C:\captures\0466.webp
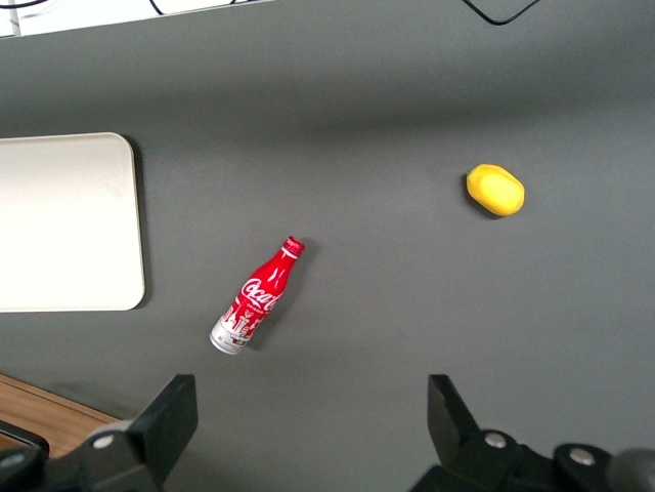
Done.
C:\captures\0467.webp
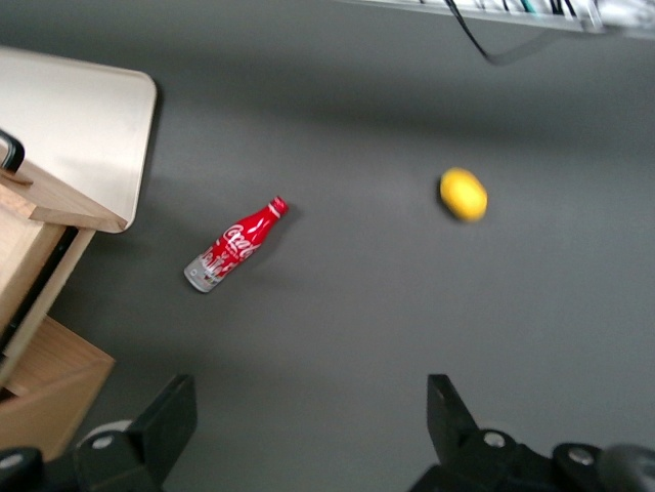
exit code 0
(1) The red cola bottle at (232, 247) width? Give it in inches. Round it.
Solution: 2 in.
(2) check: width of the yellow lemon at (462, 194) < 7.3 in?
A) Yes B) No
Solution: A)
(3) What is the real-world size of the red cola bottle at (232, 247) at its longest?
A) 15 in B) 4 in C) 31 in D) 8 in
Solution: D)
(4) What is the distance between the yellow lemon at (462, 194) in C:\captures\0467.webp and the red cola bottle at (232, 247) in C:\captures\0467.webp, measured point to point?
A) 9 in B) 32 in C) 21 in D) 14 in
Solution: D)
